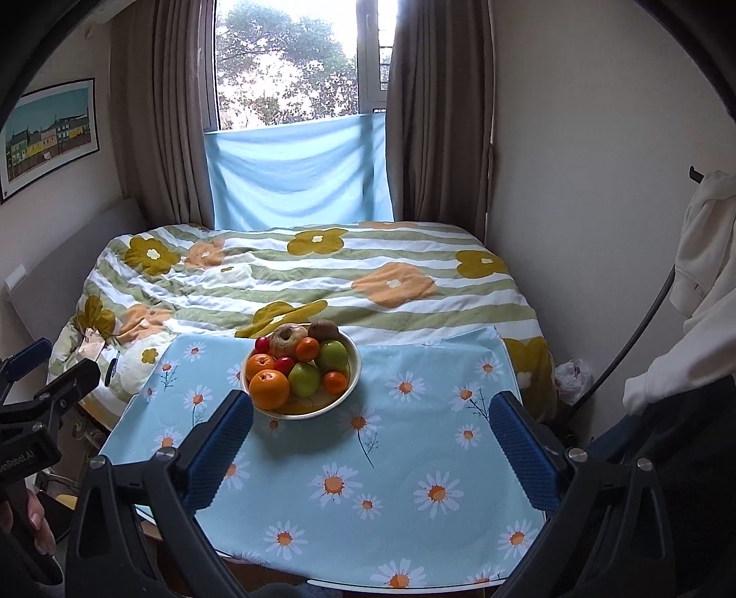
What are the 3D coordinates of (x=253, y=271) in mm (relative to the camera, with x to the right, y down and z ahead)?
(-471, -177, 1079)

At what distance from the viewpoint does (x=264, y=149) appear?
4.462ft

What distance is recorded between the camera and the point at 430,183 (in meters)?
1.396

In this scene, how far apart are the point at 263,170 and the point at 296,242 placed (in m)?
0.630

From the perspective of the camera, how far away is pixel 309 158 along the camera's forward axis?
1.422 meters

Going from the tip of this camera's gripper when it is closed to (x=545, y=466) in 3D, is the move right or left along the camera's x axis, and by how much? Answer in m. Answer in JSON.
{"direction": "right", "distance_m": 0.055}

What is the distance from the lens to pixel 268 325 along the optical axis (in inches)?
32.41

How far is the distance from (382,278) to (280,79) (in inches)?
52.21

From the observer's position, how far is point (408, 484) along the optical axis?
31.7 cm

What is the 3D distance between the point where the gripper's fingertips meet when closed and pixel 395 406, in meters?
0.307

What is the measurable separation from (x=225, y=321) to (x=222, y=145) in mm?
1179

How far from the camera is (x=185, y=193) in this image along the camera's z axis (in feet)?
4.323

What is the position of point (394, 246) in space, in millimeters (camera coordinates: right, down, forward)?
(112, -293, 1190)

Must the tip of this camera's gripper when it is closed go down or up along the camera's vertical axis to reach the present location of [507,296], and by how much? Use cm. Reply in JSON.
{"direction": "up", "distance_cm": 9.7}

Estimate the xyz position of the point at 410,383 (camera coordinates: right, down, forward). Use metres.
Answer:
(0.068, 0.112, 0.449)

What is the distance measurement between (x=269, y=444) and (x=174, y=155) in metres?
1.642

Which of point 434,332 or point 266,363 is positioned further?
point 434,332

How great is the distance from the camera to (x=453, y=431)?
0.374m

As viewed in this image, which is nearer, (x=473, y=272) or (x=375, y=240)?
(x=473, y=272)

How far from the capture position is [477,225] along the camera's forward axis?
1446 millimetres

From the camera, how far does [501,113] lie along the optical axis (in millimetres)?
1012

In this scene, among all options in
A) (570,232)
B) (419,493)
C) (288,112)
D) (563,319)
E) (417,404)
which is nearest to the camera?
(419,493)

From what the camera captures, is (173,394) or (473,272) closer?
(173,394)

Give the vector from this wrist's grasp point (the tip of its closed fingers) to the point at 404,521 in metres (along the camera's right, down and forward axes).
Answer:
(0.042, 0.217, 0.147)

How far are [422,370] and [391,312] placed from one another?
1.364ft

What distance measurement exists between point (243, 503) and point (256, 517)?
0.092ft

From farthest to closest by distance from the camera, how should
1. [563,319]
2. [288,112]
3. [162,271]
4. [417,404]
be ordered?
[288,112], [162,271], [563,319], [417,404]
